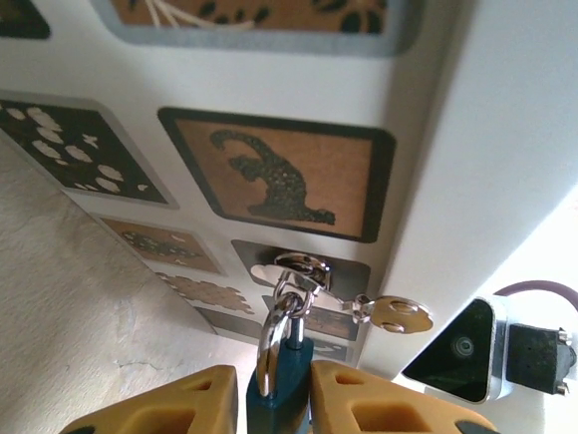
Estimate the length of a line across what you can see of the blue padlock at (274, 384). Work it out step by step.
Physical span ≈ 1.3 cm
Edge pixels: (249, 383), (308, 387)
Apparent span = sqrt((308 - 249)^2 + (387 - 383)^2) = 59 px
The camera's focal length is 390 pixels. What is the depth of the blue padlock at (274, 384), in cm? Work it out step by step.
Distance from the camera = focal length * physical span / apparent span = 390 * 1.3 / 59 = 8.6 cm
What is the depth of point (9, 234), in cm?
7.3
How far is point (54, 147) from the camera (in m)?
0.07
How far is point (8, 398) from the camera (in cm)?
7.9
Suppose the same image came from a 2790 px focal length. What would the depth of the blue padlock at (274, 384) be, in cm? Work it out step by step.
Distance from the camera = focal length * physical span / apparent span = 2790 * 1.3 / 59 = 61.5 cm
